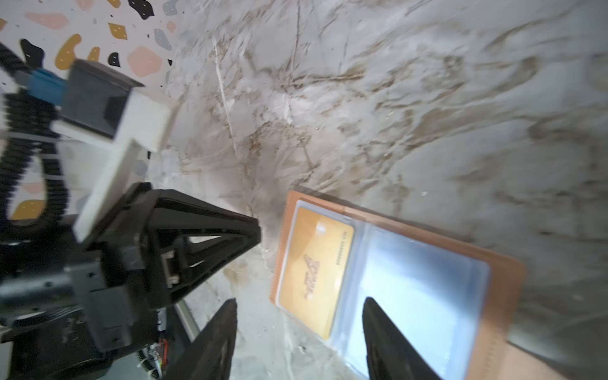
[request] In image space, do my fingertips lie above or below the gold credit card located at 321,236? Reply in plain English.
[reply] The fingertips appear below the gold credit card located at 321,236 in the 2D image.
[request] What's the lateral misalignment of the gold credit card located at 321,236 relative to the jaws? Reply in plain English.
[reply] I'd say 0.7 inches right.
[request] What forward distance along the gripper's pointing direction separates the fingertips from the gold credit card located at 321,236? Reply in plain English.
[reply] Around 3.1 inches to go.
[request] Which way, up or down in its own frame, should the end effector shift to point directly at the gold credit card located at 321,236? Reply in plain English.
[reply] Shift down.
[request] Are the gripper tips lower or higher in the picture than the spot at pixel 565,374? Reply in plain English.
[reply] The gripper tips are higher in the picture.
